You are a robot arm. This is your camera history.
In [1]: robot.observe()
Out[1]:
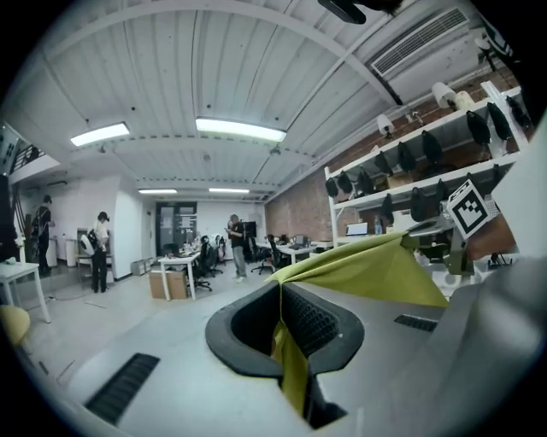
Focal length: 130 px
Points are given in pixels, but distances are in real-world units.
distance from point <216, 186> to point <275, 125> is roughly 2.79 meters
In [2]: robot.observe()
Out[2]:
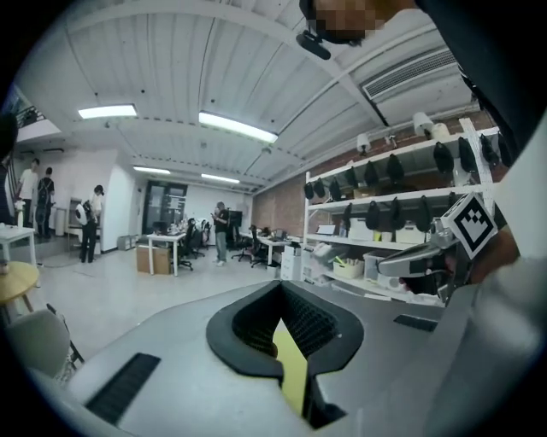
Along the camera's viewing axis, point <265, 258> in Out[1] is 3.64 meters out.
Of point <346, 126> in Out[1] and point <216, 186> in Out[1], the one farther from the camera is point <216, 186> in Out[1].
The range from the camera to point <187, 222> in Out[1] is 4.39 meters.
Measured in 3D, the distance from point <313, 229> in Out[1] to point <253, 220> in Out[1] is 2.94 meters.
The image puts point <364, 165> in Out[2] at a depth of 1.16 meters.
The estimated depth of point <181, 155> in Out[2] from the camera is 2.90 meters.
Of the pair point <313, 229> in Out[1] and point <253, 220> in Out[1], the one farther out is point <253, 220> in Out[1].
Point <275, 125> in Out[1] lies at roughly 1.86 meters from the camera.
